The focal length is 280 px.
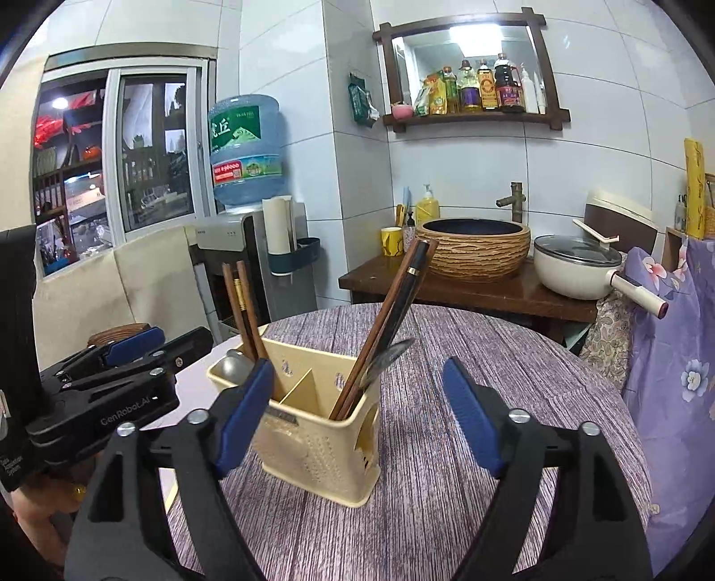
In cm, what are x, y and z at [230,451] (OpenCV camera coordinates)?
(-3.8, 4.8, 6.5)

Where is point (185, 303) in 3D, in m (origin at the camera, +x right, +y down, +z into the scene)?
(-0.668, 0.059, 0.910)

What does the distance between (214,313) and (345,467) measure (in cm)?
102.5

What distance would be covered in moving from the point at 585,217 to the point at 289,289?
109.7cm

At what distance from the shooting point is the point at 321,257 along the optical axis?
99.9 cm

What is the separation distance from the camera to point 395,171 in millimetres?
1137

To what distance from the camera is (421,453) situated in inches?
10.90

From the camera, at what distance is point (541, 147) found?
779mm

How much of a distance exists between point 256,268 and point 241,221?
6.17 inches

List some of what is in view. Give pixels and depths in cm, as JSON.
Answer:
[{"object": "metal spoon", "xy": [388, 355], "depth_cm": 18.5}]

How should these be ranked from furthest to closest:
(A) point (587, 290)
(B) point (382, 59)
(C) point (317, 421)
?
(B) point (382, 59), (A) point (587, 290), (C) point (317, 421)

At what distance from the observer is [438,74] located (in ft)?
2.634

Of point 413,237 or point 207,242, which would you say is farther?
point 413,237

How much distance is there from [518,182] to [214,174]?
1.061 metres

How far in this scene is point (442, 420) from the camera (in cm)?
32.1

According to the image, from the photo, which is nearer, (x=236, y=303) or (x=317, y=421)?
(x=317, y=421)

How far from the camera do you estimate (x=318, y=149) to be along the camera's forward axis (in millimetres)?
840

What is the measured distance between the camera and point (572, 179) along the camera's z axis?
2.472ft
